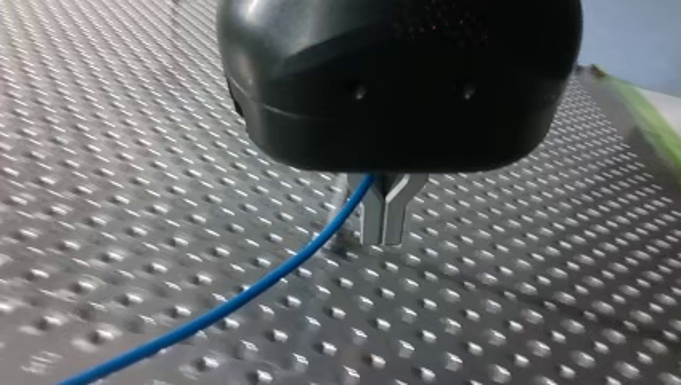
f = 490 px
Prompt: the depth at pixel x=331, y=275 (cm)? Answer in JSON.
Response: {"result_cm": 22.9}

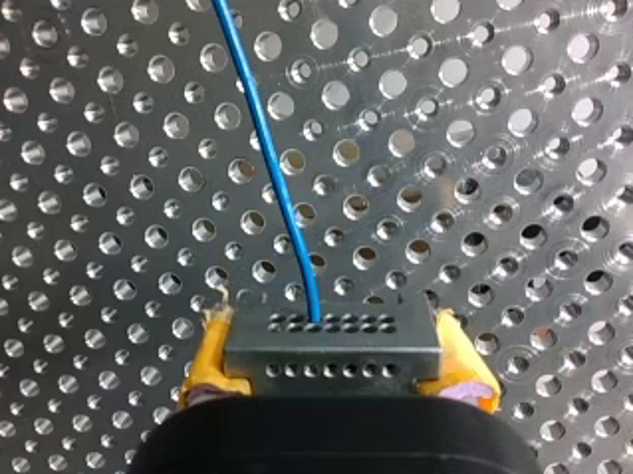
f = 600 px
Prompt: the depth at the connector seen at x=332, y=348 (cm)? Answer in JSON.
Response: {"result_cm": 11.0}

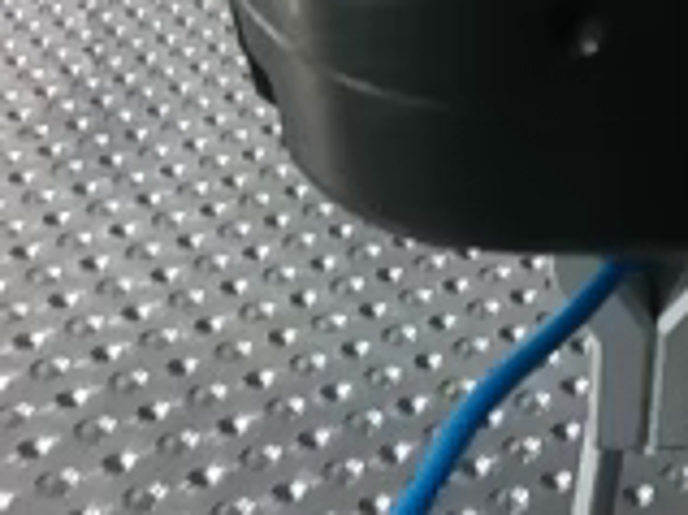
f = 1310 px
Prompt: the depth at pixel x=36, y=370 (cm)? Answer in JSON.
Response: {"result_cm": 34.8}

